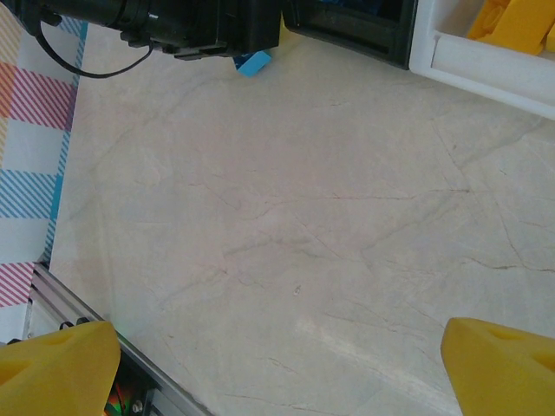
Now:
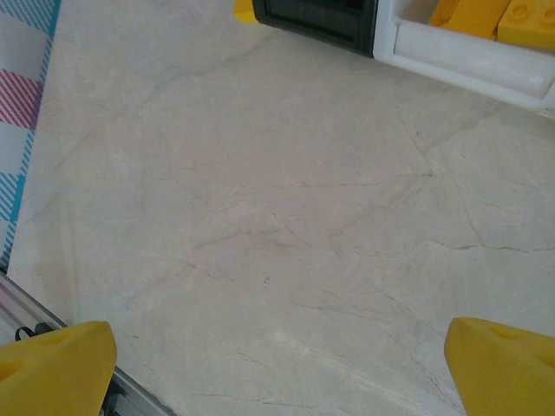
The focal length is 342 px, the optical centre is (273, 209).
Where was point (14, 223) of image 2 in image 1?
[54, 221]
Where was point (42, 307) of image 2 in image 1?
[82, 302]
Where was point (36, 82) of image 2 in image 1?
[70, 85]
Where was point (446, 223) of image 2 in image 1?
[483, 241]
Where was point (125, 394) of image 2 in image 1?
[161, 390]
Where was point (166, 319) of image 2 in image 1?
[199, 321]
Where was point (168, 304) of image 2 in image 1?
[201, 307]
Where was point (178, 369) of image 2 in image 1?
[211, 370]
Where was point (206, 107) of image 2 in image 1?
[236, 114]
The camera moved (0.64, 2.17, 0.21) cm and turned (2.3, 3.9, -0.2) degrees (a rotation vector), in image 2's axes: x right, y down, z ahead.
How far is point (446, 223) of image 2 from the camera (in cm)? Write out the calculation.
Same point in image 1: (483, 241)
Lens distortion: small
Without the rotation = (483, 241) rotated by (-2.3, -3.9, 0.2) degrees = (453, 254)
Parallax in y = 254 - 223 = 31 px
Pixels from centre = 254 - 209 = 45 px
Depth = (focal length × move down - pixels from centre × move ahead) / parallax = (342 × 2.17 - 45 × 0.21) / 31 = (742.14 - 9.45) / 31 = 732.69 / 31 = 23.6 cm
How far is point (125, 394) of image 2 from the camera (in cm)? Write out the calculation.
Same point in image 1: (161, 390)
Lens distortion: small
Without the rotation = (161, 390) rotated by (-2.3, -3.9, 0.2) degrees = (131, 412)
Parallax in y = 412 - 394 = 18 px
Pixels from centre = 412 - 209 = 203 px
Depth = (focal length × move down - pixels from centre × move ahead) / parallax = (342 × 2.17 - 203 × 0.21) / 18 = (742.14 - 42.63) / 18 = 699.51 / 18 = 38.9 cm
